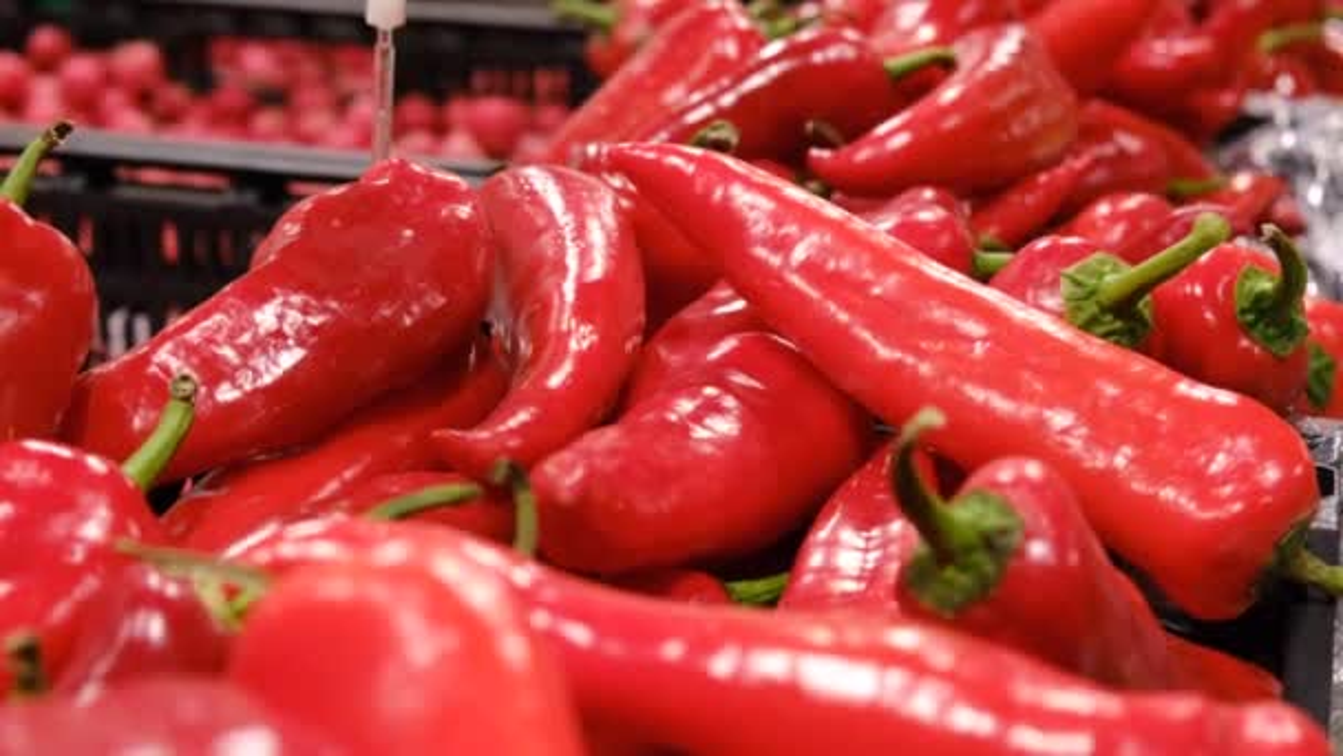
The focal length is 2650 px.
Prompt: In the actual world, the green pepper stem at (1162, 264) is how far from the red chili pepper at (1039, 396), in cm? Digits only.
Response: 5.5

Prompt: i need the depth for the spot at pixel (955, 421)
Measure in cm. Digits only.
Response: 63.0

Prompt: Is the red chili pepper at (1039, 396) less than 29 centimetres out from the lens?
Response: no

Prompt: Depth reading at the spot at pixel (140, 381), in cm? Digits only.
Response: 65.6

Prompt: Using depth, how far is the spot at pixel (85, 571) from the spot at pixel (955, 421), in cm? Digits only.
Response: 20.9

Prompt: i need the depth for the green pepper stem at (1162, 264)
Measure in cm. Digits only.
Response: 65.4

Prompt: How far is the spot at pixel (1134, 279) to the spot at pixel (140, 381), in cm? Digits only.
Response: 24.8

Prompt: In this picture, how far from the camera is the spot at pixel (85, 571), in cm? Digits only.
Response: 54.2

